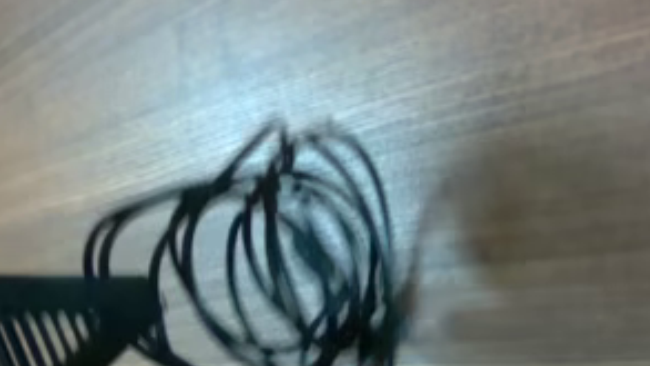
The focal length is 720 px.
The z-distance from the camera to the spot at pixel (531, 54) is 13.8 inches.
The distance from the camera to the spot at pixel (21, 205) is 22.0 inches.
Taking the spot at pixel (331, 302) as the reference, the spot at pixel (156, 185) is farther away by 3.1 inches.
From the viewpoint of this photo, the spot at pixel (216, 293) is 17.6 inches away.
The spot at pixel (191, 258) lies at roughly 18.0 inches from the camera.
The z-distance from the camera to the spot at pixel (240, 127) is 17.3 inches.
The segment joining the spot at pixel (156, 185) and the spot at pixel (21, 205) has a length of 6.2 inches.
